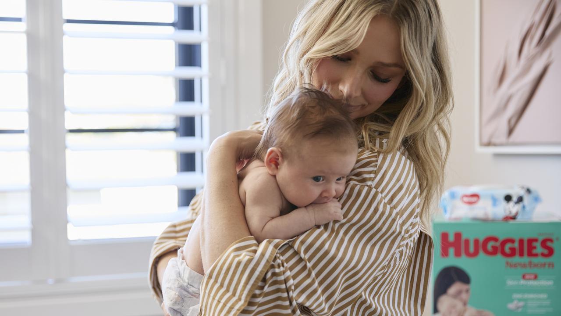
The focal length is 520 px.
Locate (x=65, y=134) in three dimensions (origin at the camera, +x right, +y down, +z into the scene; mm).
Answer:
(-772, -84, 1860)

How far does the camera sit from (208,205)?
89 cm

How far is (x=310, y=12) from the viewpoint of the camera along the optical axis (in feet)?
3.42

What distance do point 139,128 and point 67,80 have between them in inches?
12.4

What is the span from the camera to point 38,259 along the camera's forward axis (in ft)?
6.08

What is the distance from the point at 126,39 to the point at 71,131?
15.9 inches

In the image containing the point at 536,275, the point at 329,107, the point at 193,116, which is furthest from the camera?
the point at 193,116

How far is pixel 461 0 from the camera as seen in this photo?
7.45 ft

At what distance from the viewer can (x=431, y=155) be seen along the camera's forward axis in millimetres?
1023

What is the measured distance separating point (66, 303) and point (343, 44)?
4.97 ft

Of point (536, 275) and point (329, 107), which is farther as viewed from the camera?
point (536, 275)

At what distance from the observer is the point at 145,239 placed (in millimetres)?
1968

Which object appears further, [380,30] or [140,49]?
[140,49]

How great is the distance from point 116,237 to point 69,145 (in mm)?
389

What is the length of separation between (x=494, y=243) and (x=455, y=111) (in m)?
0.71

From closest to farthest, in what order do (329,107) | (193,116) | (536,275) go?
(329,107) → (536,275) → (193,116)

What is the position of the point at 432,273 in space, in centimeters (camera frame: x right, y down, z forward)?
(55, 42, 188)

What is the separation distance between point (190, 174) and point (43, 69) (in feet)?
2.11

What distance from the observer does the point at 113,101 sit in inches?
76.9

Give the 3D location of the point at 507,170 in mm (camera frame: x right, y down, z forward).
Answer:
(955, 51, 2172)

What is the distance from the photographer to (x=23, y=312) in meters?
1.85

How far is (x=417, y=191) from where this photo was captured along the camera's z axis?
3.05 feet

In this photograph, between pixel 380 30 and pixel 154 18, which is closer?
pixel 380 30
